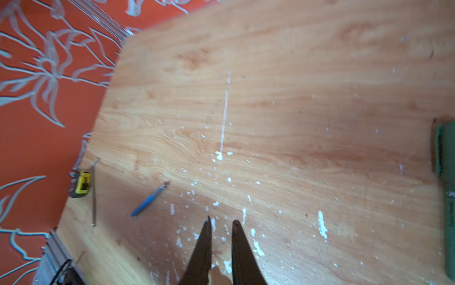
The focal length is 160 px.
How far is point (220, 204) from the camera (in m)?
0.270
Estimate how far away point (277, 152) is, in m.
0.245
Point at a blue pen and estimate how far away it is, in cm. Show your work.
Pixel: (150, 198)
Opposite edges: (131, 216), (169, 182)
Span in the image = √((169 - 131)² + (216 - 182)²) = 51 px
Actual span ≈ 11.7 cm
Depth = focal length × actual span / span in the image = 160 × 11.7 / 51 = 36.7 cm
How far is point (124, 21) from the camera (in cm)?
61.0
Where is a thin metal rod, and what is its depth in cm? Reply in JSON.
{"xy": [93, 195], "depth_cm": 46.8}
